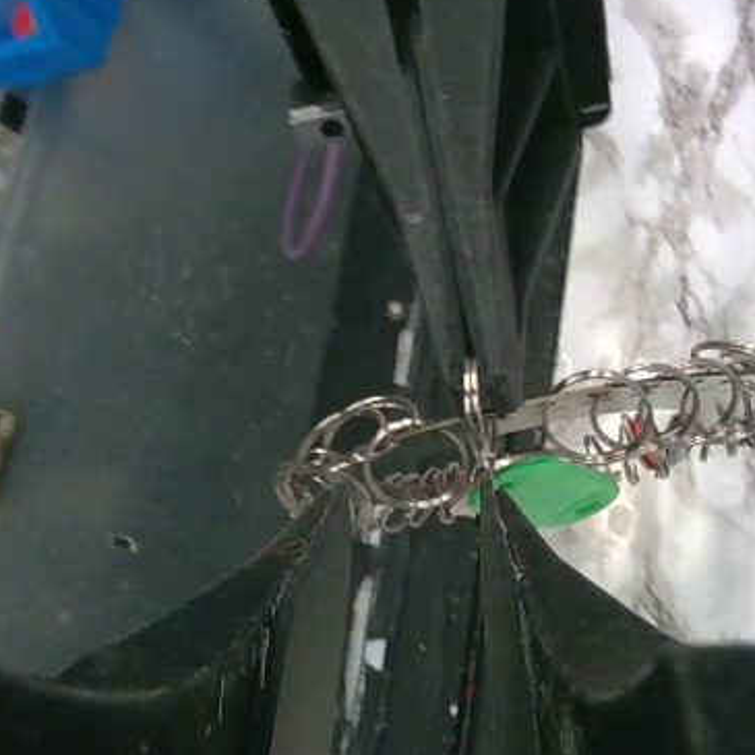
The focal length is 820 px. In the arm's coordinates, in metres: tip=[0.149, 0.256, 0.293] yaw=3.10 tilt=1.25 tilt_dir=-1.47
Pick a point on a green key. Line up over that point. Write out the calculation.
Green key: at (555, 491)
Spot straight below the gripper: (664, 624)
Offset right in the picture ≈ 0.019 m (measured in the arm's xy plane; from this camera angle, the point appears left of the landing spot)
Offset up in the picture ≈ 0.008 m
Picture right, in the arm's axes = (cos(yaw), sin(yaw)) = (cos(3.10), sin(3.10)) = (-0.999, 0.042)
Picture up, in the arm's axes = (-sin(yaw), cos(yaw)) = (-0.042, -0.999)
Move = offset right × picture right + offset up × picture up = 0.019 × (-0.999, 0.042) + 0.008 × (-0.042, -0.999) = (-0.019, -0.007) m
Target = tip + move = (0.149, 0.256) + (-0.019, -0.007) = (0.130, 0.249) m
Distance to move = √((-0.019)² + (-0.007)²) = 0.02025 m
Lined up before the move (within 0.02 m)? 0.02025 ≥ 0.02, so no
